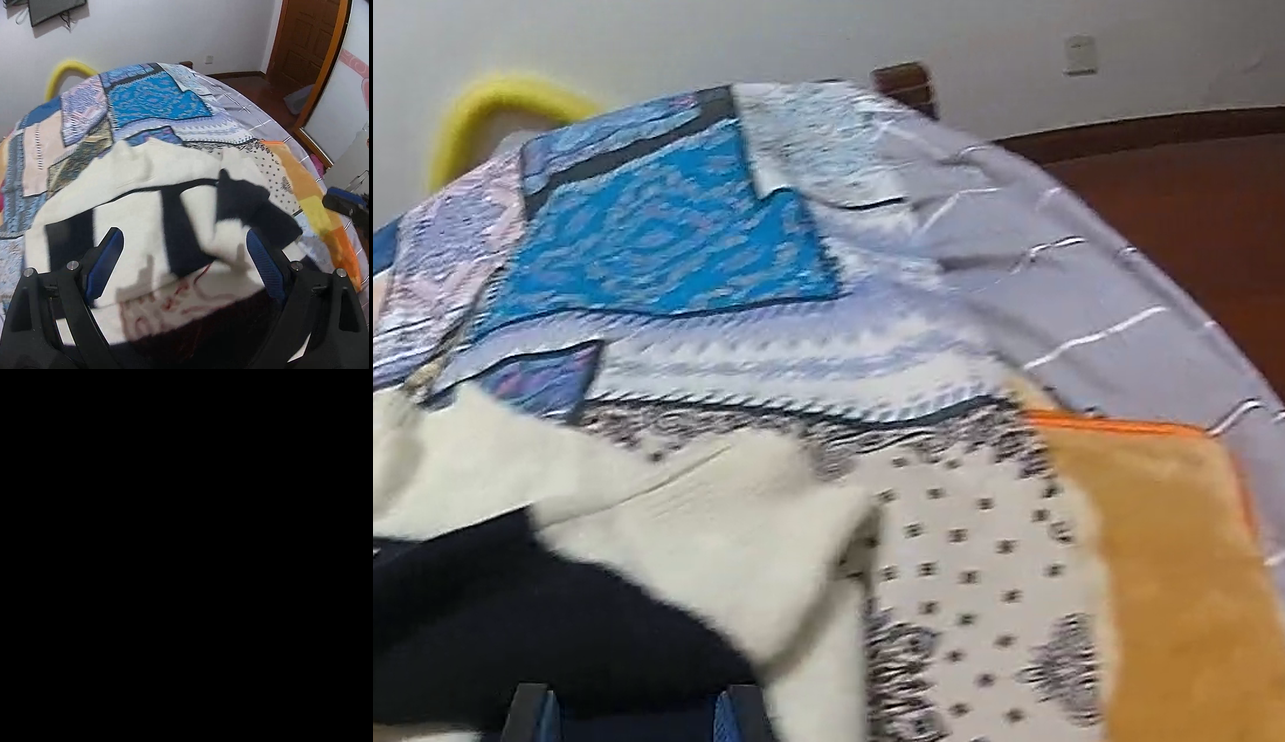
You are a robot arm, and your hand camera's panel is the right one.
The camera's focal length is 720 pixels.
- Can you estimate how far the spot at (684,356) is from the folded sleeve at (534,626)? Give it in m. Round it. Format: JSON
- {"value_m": 0.23}
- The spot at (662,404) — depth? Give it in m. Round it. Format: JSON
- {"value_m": 0.35}
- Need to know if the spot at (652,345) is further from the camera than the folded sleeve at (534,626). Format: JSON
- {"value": true}
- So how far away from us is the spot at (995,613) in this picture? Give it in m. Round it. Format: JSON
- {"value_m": 0.29}
